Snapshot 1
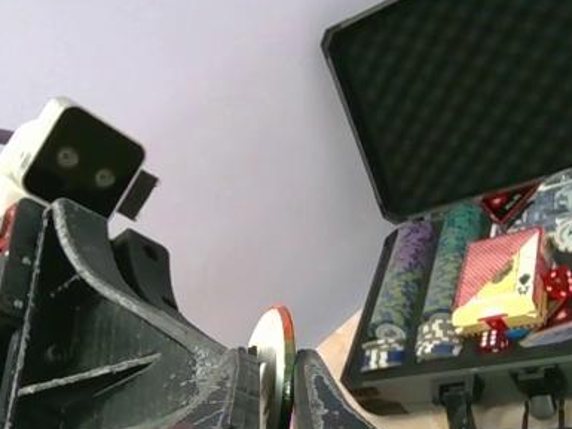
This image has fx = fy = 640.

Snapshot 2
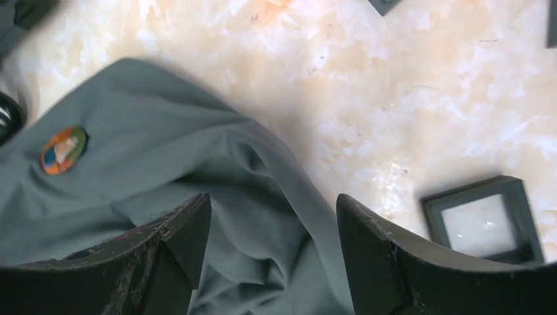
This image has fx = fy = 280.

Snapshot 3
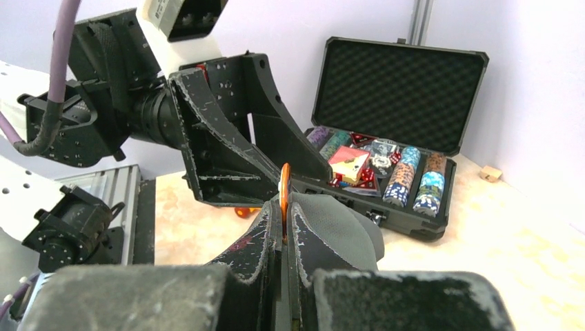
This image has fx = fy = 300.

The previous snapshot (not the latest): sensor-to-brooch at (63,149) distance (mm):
226
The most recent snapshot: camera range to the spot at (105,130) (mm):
264
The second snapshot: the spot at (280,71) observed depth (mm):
239
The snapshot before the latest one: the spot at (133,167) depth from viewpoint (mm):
218
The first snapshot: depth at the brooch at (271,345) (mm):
144
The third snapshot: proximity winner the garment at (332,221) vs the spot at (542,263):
garment at (332,221)
